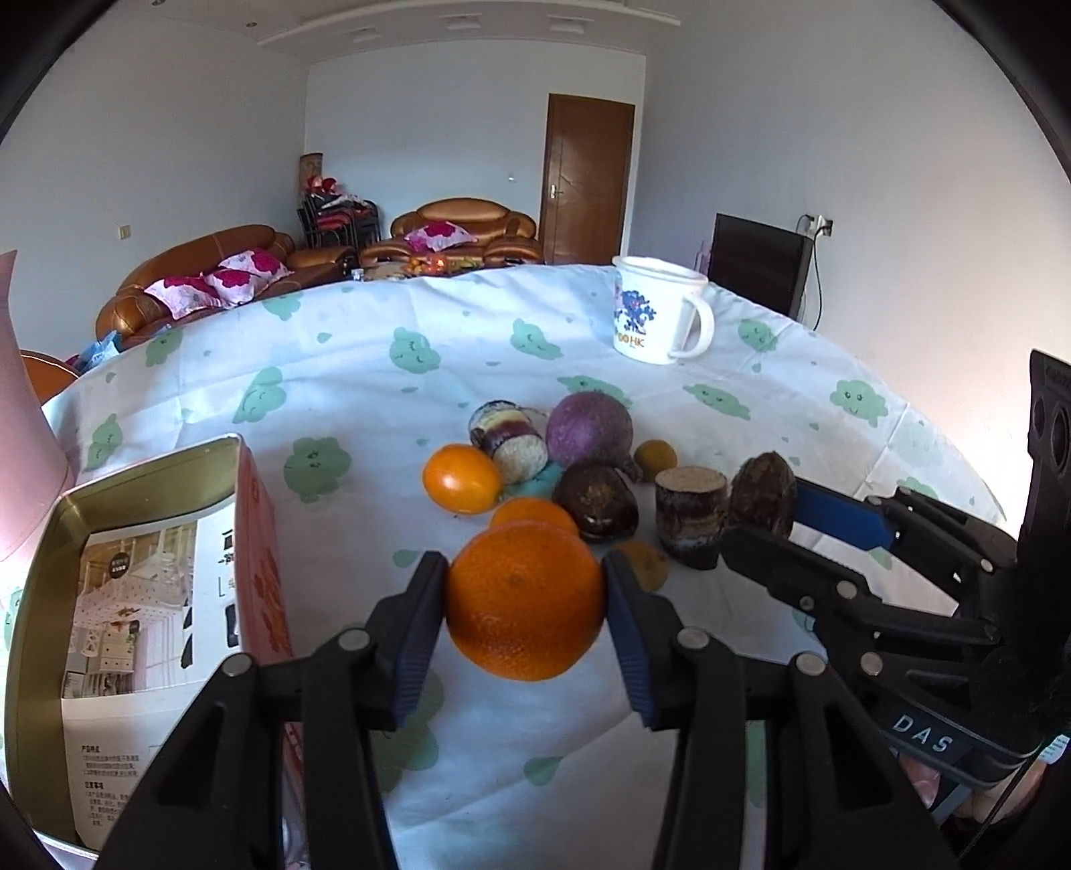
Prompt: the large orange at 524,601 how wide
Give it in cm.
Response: 4.2 centimetres.

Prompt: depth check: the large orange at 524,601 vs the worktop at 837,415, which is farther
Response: The worktop.

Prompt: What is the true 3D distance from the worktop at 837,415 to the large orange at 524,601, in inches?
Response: 15.3 inches.

